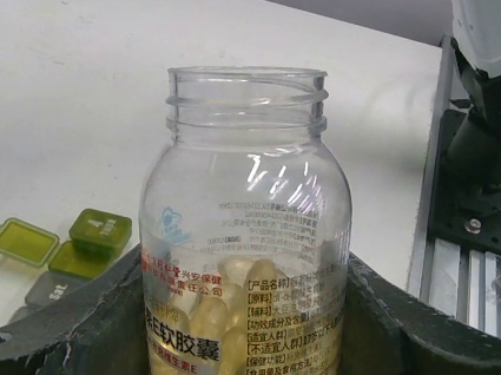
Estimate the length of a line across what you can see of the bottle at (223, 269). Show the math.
Physical size ≈ 4.6 cm
Opposite edges: (142, 267), (345, 274)
Size in the image = √((345 − 142)² + (274 − 267)²) = 203 px
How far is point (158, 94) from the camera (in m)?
0.498
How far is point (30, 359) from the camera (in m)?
0.056
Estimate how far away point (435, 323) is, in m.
0.083
